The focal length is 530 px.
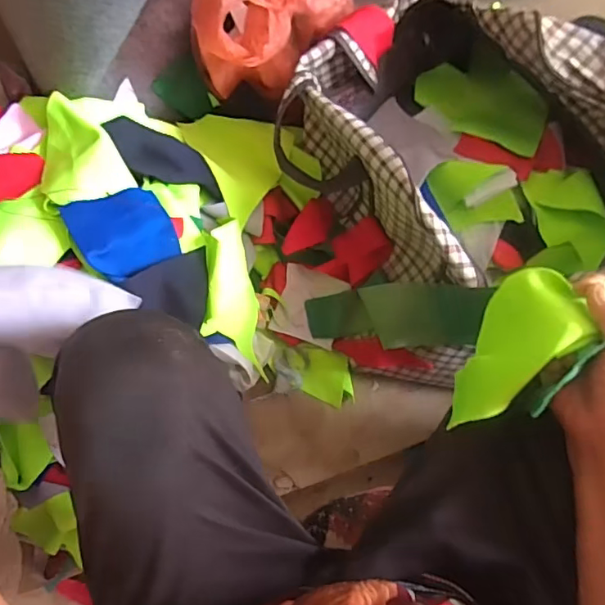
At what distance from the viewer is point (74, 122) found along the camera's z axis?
23.68 inches

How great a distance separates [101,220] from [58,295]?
18.0 centimetres

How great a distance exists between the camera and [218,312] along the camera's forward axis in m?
0.609

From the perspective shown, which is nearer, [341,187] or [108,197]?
[108,197]

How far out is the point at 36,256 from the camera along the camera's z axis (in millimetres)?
537

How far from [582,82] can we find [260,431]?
0.547 metres

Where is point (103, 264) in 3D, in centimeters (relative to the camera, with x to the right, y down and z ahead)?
(-20.6, -3.8, 54.1)

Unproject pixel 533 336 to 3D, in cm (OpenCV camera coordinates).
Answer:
(17.3, 2.9, 42.0)

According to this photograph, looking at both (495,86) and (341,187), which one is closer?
(341,187)

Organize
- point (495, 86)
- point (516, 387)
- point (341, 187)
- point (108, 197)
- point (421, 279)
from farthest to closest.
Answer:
point (495, 86) → point (341, 187) → point (421, 279) → point (108, 197) → point (516, 387)

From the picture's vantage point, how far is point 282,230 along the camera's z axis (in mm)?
692

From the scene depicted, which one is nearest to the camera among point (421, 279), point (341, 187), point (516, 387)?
point (516, 387)

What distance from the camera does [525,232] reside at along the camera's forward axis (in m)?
0.708

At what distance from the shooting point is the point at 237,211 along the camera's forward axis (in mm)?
651

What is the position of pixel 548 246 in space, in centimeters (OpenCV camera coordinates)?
(30.6, -6.6, 71.3)

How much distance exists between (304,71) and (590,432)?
1.605 feet

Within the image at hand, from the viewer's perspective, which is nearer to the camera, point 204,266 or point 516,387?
point 516,387

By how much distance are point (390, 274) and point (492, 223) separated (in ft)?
0.497

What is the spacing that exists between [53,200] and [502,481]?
1.658ft

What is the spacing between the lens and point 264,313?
68.6cm

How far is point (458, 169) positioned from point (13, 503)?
65.5 cm

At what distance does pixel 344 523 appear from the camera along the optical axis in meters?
0.530

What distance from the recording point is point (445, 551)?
1.280 feet
